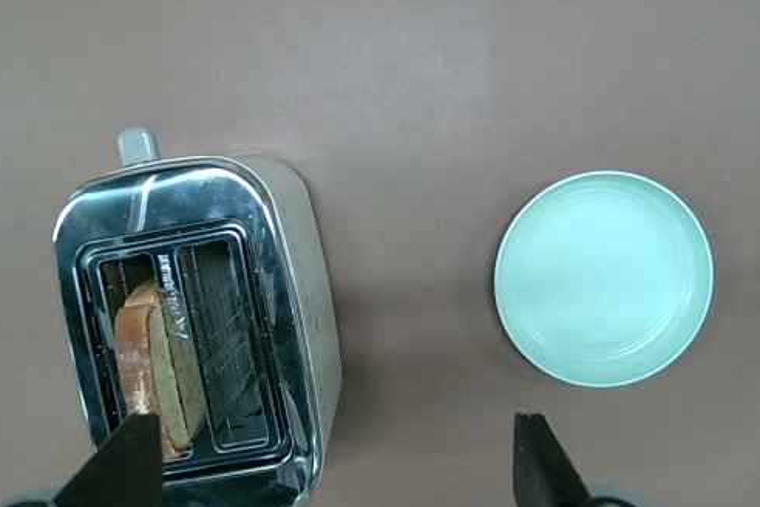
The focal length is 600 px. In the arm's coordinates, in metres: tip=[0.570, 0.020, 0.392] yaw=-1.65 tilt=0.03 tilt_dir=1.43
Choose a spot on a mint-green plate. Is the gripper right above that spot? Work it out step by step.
Mint-green plate: at (603, 277)
Going straight down, the gripper lands at: (381, 229)
Error right in the image ~ 0.206 m
Error up in the image ~ -0.047 m
Image right, in the arm's axes = (cos(yaw), sin(yaw)) = (cos(-1.65), sin(-1.65)) = (-0.079, -0.997)
Image up, in the arm's axes = (-sin(yaw), cos(yaw)) = (0.997, -0.079)
Move = error right * image right + error up * image up = 0.206 * (-0.079, -0.997) + (-0.047) * (0.997, -0.079) = (-0.063, -0.202) m
New position = tip + move = (0.570, 0.020) + (-0.063, -0.202) = (0.507, -0.182) m
Length of the move = sqrt((-0.063)**2 + (-0.202)**2) = 0.212 m
Lined up (within 0.02 m)? 0.212 >= 0.02, so no
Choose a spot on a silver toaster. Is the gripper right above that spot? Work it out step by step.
Silver toaster: at (195, 340)
Going straight down, the gripper lands at: (381, 229)
Error right in the image ~ -0.120 m
Error up in the image ~ -0.051 m
Image right, in the arm's axes = (cos(yaw), sin(yaw)) = (cos(-1.65), sin(-1.65)) = (-0.079, -0.997)
Image up, in the arm's axes = (-sin(yaw), cos(yaw)) = (0.997, -0.079)
Move = error right * image right + error up * image up = -0.120 * (-0.079, -0.997) + (-0.051) * (0.997, -0.079) = (-0.041, 0.124) m
New position = tip + move = (0.570, 0.020) + (-0.041, 0.124) = (0.529, 0.144) m
Length of the move = sqrt((-0.041)**2 + 0.124**2) = 0.131 m
Lined up (within 0.02 m)? 0.131 >= 0.02, so no
